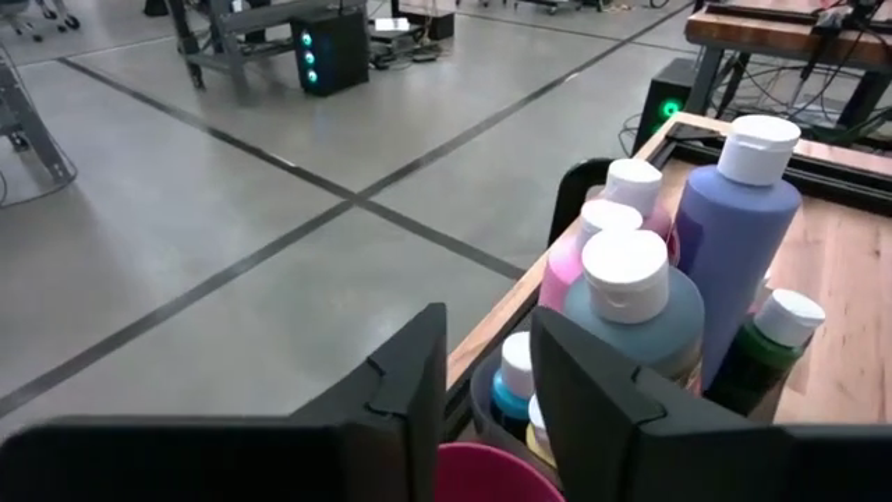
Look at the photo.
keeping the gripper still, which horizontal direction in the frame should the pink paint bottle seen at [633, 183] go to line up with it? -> left
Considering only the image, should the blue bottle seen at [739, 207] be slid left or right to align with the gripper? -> left
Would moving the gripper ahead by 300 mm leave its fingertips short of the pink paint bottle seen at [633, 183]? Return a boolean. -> false
